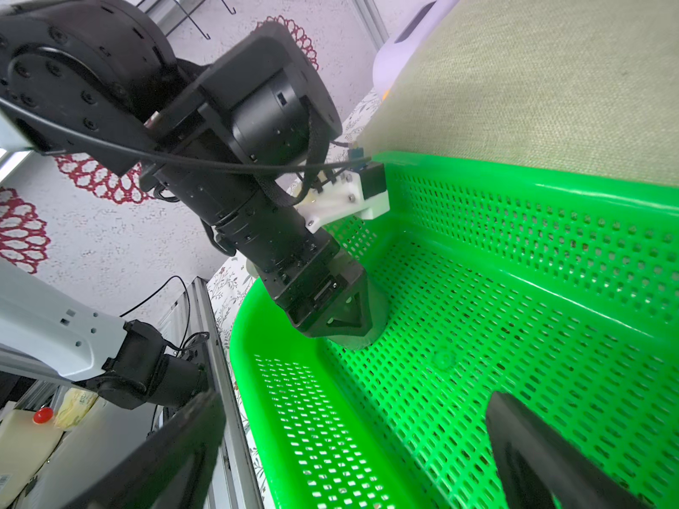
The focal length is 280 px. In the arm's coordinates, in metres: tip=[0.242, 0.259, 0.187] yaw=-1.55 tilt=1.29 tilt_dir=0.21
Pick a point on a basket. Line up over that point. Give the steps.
Basket: pixel (577, 292)
Where the gripper would land: (494, 482)
Offset right in the image: about 0.099 m
Offset up in the image: about 0.103 m
Image right, in the arm's axes = (cos(yaw), sin(yaw)) = (cos(-1.55), sin(-1.55)) = (0.021, -1.000)
Image up, in the arm's axes = (-sin(yaw), cos(yaw)) = (1.000, 0.021)
Move = offset right * image right + offset up * image up = 0.099 * (0.021, -1.000) + 0.103 * (1.000, 0.021) = (0.105, -0.097) m
Goal = tip + move = (0.242, 0.259) + (0.105, -0.097) = (0.347, 0.162) m
Length of the move = sqrt(0.105^2 + (-0.097)^2) = 0.143 m
Lined up before the move (within 0.02 m)? 0.143 >= 0.02, so no
